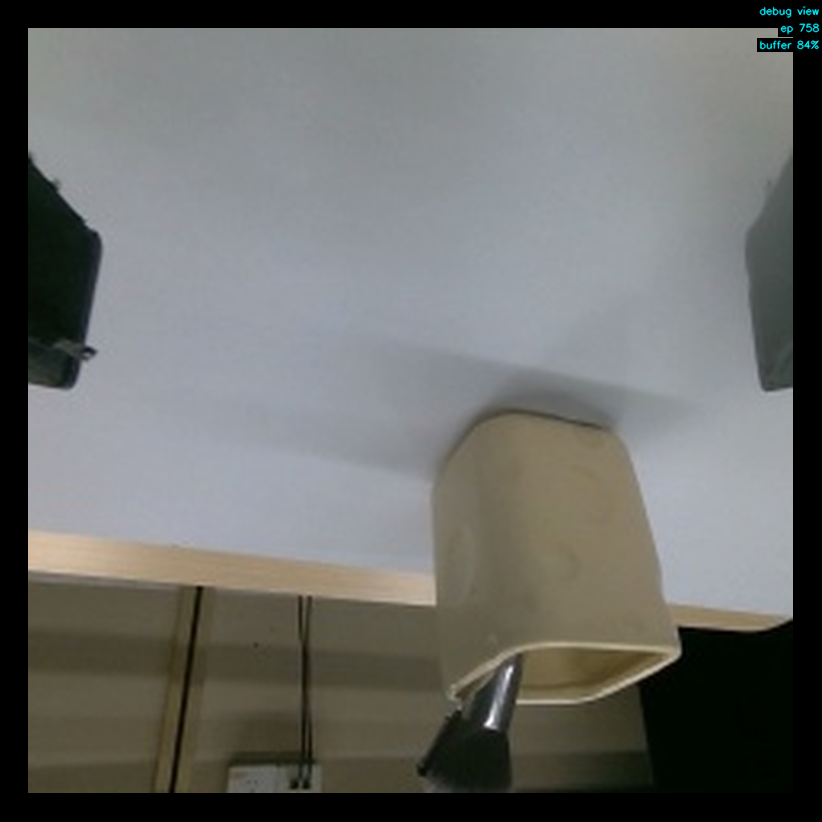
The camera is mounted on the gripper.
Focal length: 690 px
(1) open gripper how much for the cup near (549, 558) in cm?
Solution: Roughly 9cm.
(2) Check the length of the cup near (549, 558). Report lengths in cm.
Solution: Roughly 13cm.
